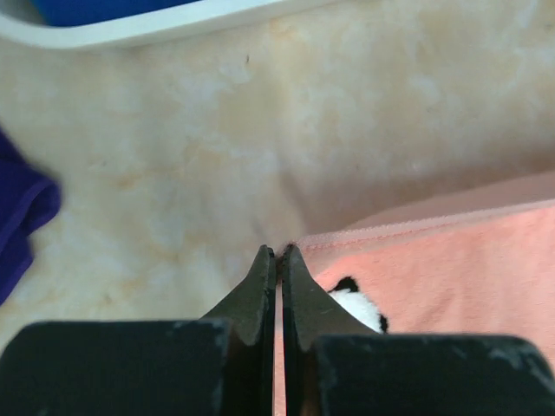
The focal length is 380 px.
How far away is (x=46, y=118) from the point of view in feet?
0.790

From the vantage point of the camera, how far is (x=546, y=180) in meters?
0.260

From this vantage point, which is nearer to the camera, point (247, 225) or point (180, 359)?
point (180, 359)

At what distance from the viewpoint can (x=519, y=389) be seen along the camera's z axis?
30 millimetres

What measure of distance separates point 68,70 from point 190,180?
0.103 metres

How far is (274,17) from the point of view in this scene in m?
0.241

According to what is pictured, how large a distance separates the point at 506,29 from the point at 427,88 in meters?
0.067

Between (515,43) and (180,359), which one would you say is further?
(515,43)

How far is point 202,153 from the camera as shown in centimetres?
24.8

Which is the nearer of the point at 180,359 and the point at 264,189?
the point at 180,359

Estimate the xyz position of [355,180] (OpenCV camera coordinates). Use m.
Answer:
(0.053, -0.019, 0.255)

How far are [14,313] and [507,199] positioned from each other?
1.145 feet

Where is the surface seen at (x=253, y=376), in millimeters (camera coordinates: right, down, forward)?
(-3, 22, 48)

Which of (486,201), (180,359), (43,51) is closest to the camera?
(180,359)

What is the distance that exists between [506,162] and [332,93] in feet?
0.432

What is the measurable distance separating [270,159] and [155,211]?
84 mm

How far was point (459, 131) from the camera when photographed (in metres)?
0.254

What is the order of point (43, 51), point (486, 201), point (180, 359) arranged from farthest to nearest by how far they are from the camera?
point (486, 201) → point (43, 51) → point (180, 359)

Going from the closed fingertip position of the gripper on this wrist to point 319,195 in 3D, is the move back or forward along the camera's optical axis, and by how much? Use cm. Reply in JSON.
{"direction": "forward", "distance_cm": 10.5}

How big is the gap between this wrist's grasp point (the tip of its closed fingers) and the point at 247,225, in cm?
10.8

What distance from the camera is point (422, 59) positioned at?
0.814ft

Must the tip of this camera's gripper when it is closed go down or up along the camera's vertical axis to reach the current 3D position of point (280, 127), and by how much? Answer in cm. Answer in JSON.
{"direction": "up", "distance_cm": 7.2}

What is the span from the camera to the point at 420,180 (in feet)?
0.842

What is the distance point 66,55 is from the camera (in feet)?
0.778

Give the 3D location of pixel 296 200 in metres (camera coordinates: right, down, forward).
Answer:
(0.013, -0.005, 0.254)

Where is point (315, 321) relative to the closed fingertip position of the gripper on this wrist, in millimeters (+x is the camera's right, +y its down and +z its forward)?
(6, 4, -71)

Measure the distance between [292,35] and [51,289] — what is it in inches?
9.18
